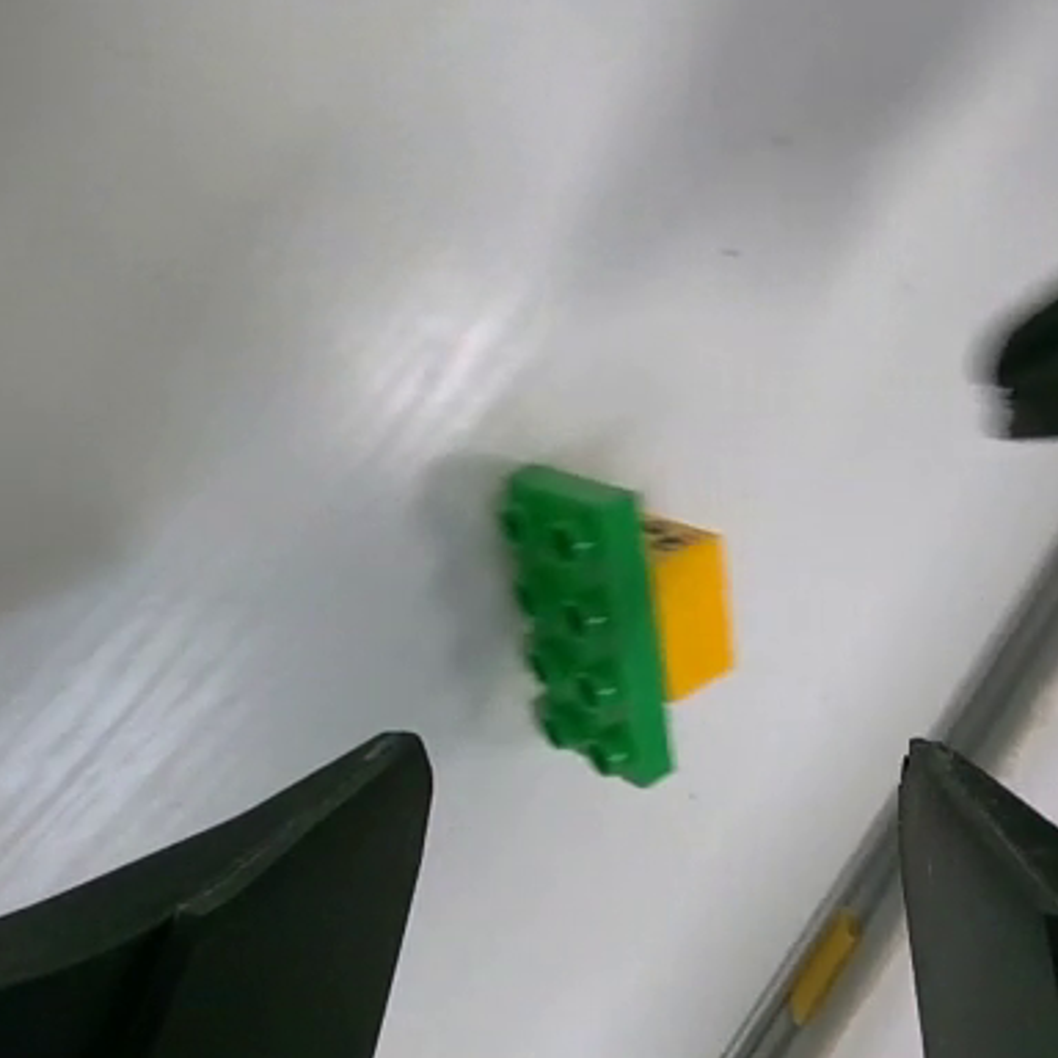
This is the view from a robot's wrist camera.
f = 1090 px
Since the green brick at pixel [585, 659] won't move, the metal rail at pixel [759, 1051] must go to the left in the image to meet it.
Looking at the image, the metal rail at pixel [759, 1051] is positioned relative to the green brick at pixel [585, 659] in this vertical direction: down.
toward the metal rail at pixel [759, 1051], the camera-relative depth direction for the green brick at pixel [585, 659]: farther
